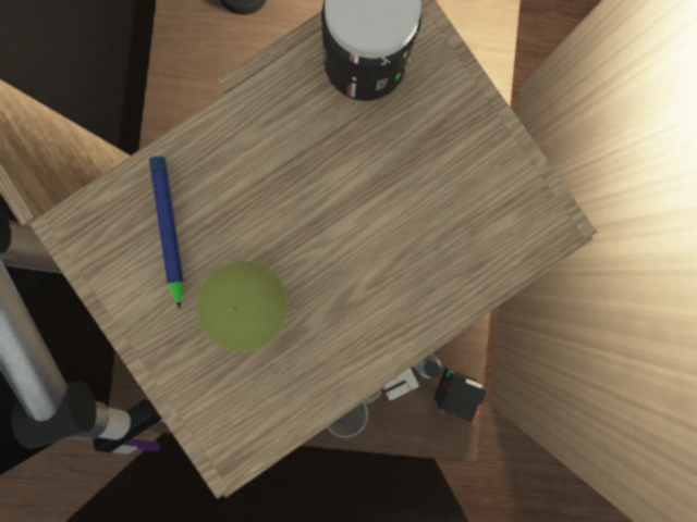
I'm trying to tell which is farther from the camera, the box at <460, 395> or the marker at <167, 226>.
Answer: The box
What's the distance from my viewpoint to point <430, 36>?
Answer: About 492mm
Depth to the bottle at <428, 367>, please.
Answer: About 945mm
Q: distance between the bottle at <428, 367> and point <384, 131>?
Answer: About 565mm
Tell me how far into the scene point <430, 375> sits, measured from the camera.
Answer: About 944mm
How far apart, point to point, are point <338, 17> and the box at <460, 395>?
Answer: About 774mm
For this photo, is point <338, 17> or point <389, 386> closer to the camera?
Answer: Point <338, 17>
